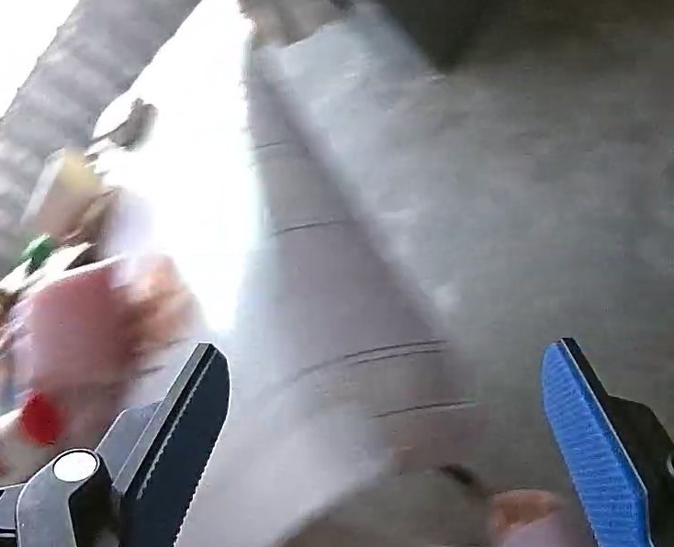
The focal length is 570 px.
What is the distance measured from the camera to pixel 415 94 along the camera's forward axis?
1.030m

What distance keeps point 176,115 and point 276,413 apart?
0.360 m

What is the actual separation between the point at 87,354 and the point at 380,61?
0.998 m

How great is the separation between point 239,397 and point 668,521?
22.2 centimetres

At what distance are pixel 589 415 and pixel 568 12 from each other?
0.949m

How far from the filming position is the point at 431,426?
0.223 m

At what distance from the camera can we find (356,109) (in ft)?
3.766

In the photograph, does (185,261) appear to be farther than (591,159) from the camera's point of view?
No

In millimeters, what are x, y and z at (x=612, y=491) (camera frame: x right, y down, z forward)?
(41, 35, 75)

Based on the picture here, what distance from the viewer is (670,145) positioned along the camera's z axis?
62.3cm

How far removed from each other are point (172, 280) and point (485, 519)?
1.576 feet

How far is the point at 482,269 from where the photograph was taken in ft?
2.534

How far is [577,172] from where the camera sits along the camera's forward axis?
2.350ft

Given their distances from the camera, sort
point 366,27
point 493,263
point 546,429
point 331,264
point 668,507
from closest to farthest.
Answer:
point 668,507
point 331,264
point 546,429
point 493,263
point 366,27

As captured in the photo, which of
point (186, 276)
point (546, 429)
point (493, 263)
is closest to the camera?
point (186, 276)

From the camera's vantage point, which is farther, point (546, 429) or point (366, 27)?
point (366, 27)

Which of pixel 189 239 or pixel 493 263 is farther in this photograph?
pixel 493 263

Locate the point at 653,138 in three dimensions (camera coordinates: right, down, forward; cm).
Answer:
(41.7, -17.3, 64.5)

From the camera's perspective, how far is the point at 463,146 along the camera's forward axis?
0.891m

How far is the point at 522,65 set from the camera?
866mm

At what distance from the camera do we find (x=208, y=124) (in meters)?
0.440

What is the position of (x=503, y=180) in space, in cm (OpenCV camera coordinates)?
(24.7, -13.7, 80.4)

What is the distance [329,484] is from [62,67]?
215.7cm
